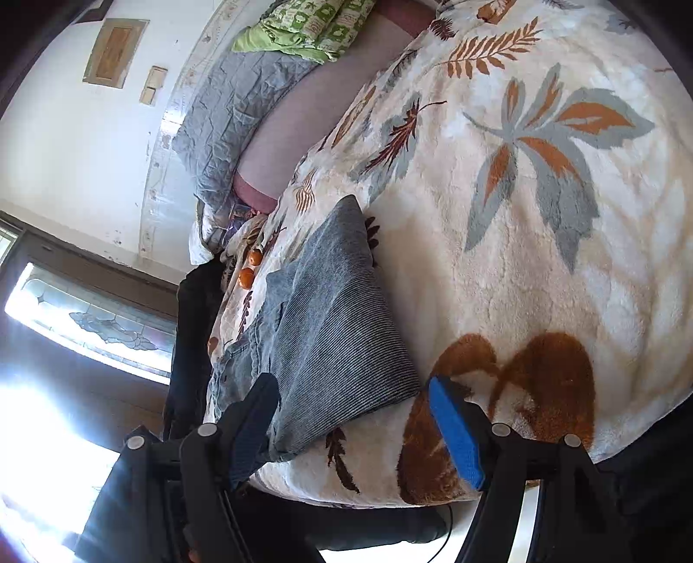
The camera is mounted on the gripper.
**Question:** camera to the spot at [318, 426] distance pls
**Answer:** 0.159 m

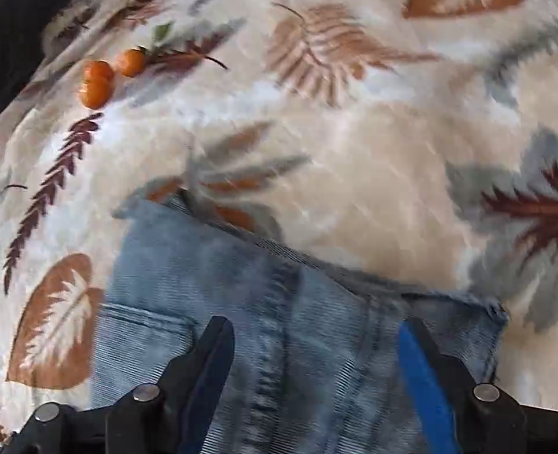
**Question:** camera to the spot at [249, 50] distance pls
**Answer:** 0.324 m

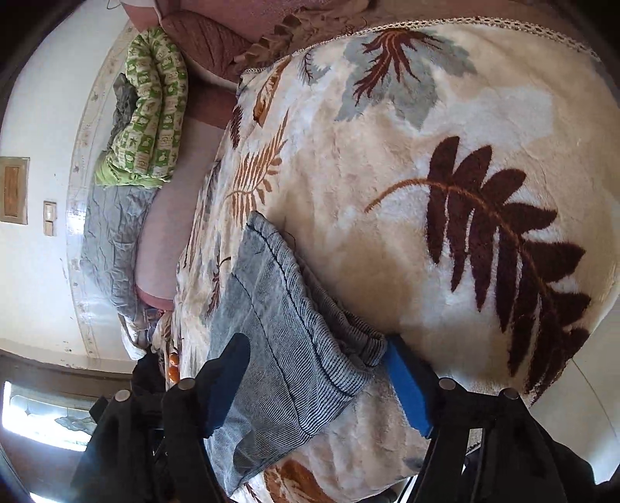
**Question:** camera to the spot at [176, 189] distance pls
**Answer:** 0.572 m

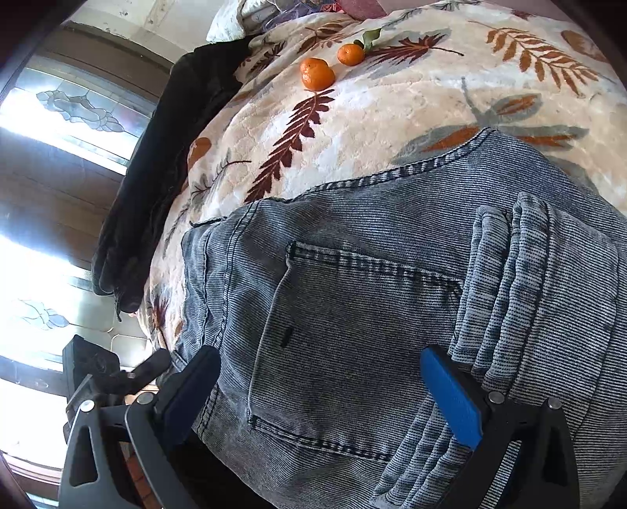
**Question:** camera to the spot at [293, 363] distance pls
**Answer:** 0.111 m

